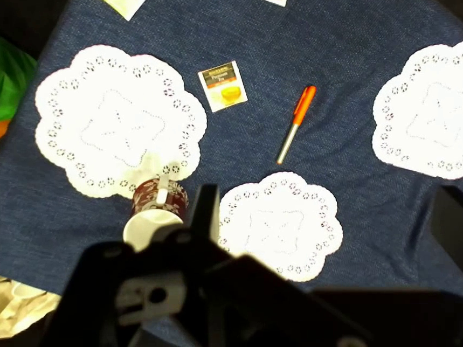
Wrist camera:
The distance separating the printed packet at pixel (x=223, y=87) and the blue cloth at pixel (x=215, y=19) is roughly 96 mm.
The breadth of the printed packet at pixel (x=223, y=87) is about 57 mm.
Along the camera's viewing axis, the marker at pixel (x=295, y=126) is 630 mm out.
